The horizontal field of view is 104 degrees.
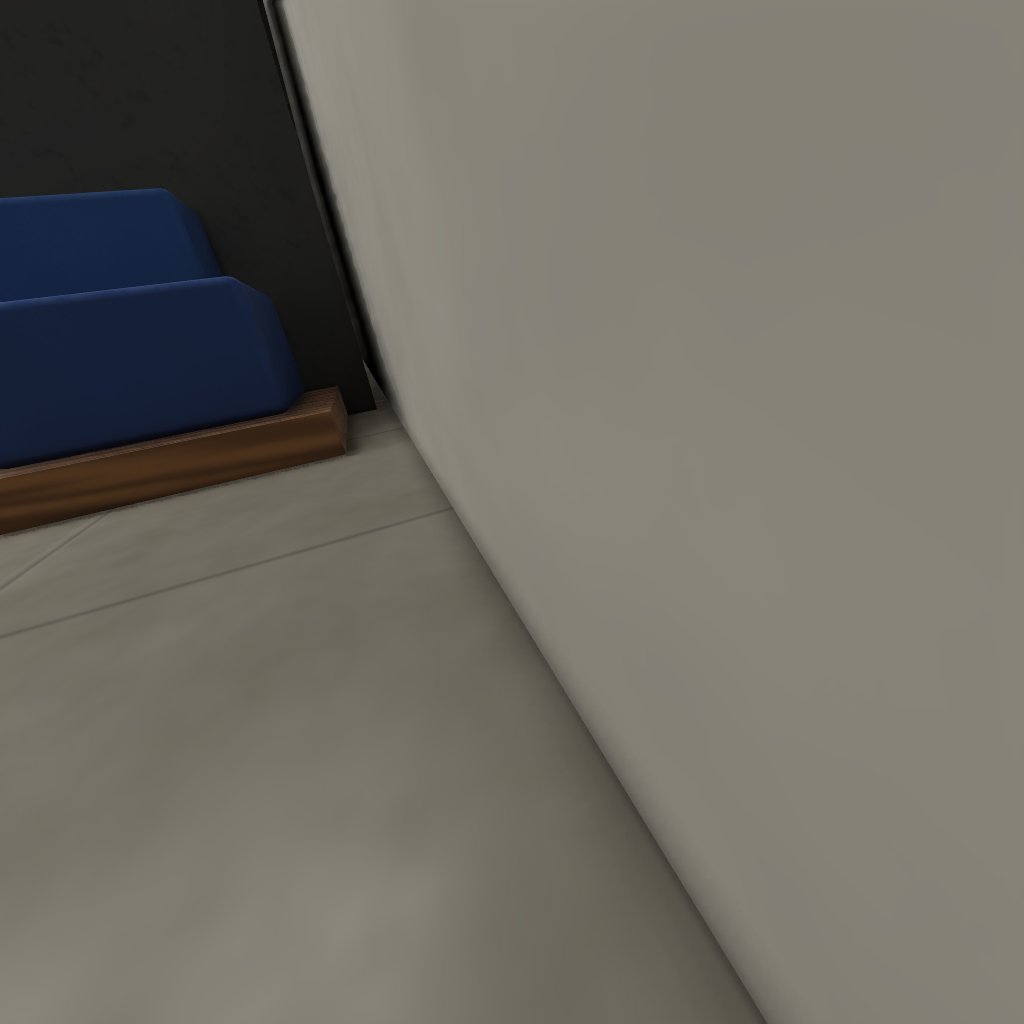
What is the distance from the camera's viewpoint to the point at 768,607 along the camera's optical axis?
8.5 cm

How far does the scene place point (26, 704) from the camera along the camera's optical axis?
329 mm

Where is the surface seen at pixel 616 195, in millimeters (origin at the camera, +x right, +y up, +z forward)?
(24, 74, 93)

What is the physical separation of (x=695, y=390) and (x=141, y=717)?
422mm

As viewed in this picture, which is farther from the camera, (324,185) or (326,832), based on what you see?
(324,185)

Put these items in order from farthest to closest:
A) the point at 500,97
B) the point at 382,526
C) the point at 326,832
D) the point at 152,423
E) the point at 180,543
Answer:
the point at 152,423 → the point at 180,543 → the point at 382,526 → the point at 326,832 → the point at 500,97

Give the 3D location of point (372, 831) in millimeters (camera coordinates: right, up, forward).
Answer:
(-72, -165, 207)

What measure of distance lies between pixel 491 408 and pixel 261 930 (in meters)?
0.275

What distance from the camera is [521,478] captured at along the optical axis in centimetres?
22.3

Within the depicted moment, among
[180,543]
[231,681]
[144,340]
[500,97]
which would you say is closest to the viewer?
[500,97]

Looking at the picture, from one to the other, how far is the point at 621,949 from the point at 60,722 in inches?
16.42

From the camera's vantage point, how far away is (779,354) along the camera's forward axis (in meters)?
0.068

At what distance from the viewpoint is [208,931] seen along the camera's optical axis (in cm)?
18.0

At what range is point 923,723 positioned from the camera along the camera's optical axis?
2.47 inches

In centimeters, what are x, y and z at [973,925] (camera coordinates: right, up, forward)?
(7.4, -6.7, 6.4)

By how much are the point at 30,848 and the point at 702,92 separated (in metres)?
0.429

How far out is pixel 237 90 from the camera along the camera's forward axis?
39.94 inches

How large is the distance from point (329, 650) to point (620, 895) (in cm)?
26.2

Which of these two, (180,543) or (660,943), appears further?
(180,543)

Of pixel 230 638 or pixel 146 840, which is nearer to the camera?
pixel 146 840

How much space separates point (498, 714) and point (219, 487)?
836 millimetres

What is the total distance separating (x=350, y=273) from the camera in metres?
1.498

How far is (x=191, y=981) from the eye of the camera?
0.545 ft
